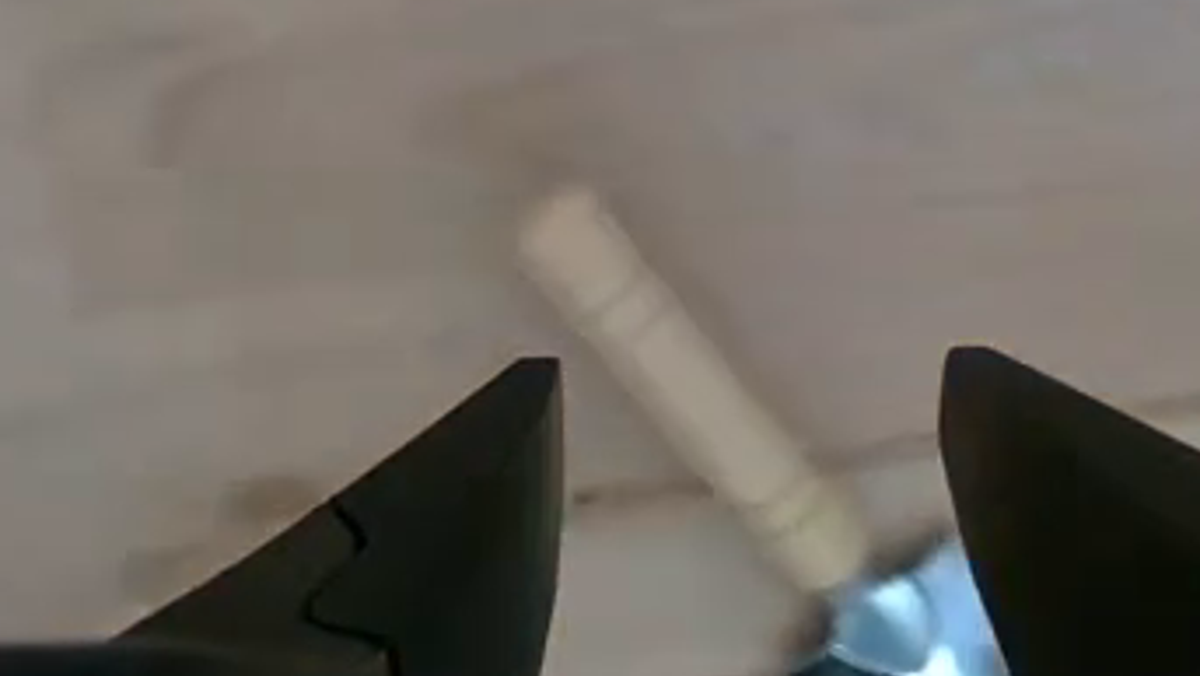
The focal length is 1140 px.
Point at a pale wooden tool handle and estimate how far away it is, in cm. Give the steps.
Position in the image: (586, 267)
Edge pixels: (658, 424), (725, 369)
Span in the image = √((725 − 658)² + (424 − 369)²) = 87 px
Physical span ≈ 1.8 cm
Depth = focal length × physical span ÷ span in the image = 1140 × 1.8 ÷ 87 = 23.6 cm
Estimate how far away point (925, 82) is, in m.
0.219
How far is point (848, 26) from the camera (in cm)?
21.4
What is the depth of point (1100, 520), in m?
0.075
